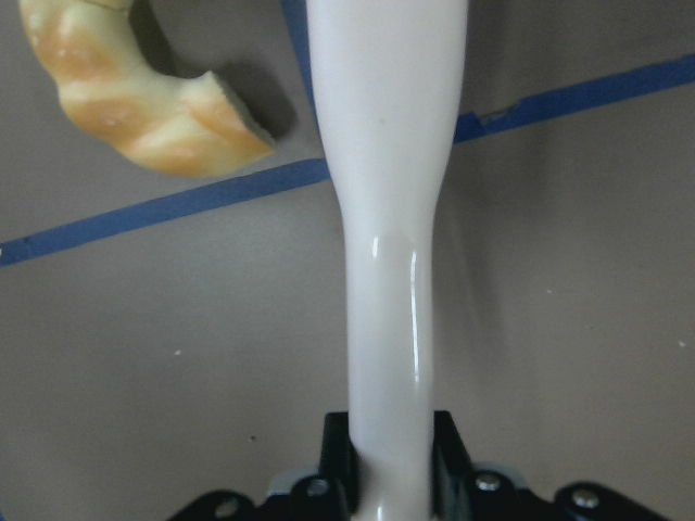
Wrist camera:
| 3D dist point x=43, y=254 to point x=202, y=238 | 7.2 centimeters |
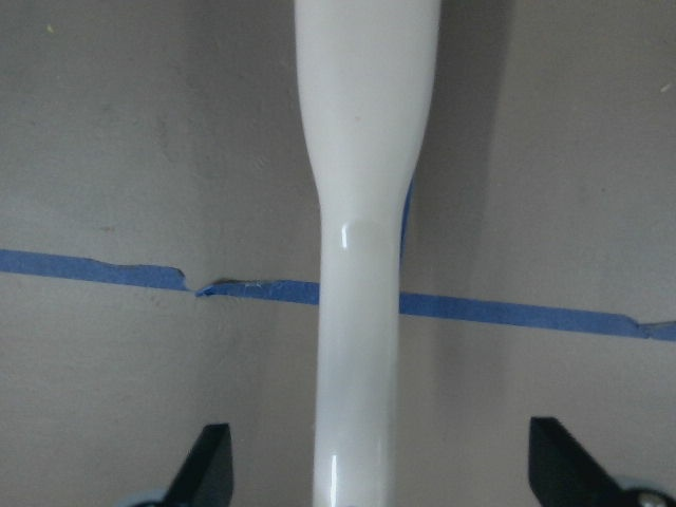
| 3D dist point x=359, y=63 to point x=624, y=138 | 11.6 centimeters |
